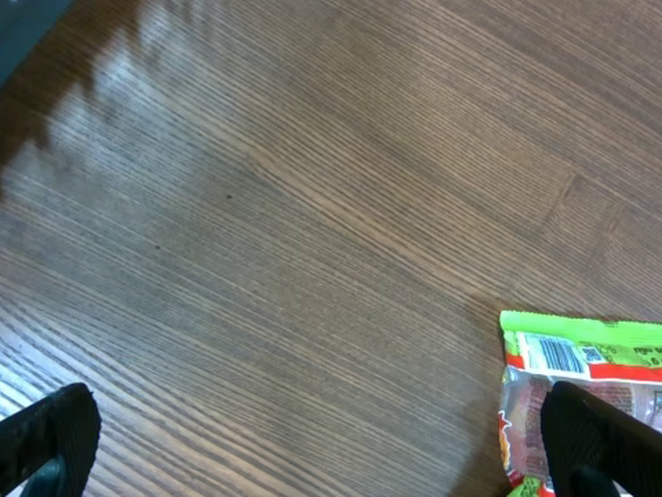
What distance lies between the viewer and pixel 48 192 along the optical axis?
0.231 m

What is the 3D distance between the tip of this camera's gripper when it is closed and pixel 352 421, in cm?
16.5

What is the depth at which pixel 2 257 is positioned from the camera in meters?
0.228

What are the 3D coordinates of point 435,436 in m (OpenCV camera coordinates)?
(0.059, 0.106, 0.252)

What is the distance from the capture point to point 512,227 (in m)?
0.259

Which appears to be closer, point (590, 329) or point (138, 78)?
point (138, 78)

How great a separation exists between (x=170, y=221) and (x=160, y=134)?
47mm

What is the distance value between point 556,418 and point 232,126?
20.7 centimetres

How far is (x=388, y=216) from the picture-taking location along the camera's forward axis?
25.1 centimetres

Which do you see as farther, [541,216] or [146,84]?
[541,216]

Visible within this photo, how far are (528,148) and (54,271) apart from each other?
27.1cm

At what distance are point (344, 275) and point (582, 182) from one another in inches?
5.97

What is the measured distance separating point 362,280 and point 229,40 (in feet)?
0.491

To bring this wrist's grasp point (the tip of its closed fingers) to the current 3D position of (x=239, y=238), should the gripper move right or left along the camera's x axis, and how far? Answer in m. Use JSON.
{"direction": "left", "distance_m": 0.047}

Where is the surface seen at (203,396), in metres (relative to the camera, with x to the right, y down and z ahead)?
(-0.069, 0.080, 0.238)

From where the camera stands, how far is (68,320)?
0.758 feet

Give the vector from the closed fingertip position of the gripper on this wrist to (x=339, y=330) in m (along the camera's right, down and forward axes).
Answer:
(0.007, 0.011, 0.152)

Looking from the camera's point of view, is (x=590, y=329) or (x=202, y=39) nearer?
(x=202, y=39)

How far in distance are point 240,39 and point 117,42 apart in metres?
0.065

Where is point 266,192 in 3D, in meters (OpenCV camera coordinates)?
(-0.035, -0.030, 0.243)

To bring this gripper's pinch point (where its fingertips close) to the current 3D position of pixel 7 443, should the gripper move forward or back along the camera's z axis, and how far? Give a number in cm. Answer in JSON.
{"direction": "back", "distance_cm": 2.7}

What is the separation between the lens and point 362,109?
9.84 inches

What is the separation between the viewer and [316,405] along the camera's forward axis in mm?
245

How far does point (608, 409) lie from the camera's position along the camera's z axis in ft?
0.258

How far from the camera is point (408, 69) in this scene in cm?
25.3
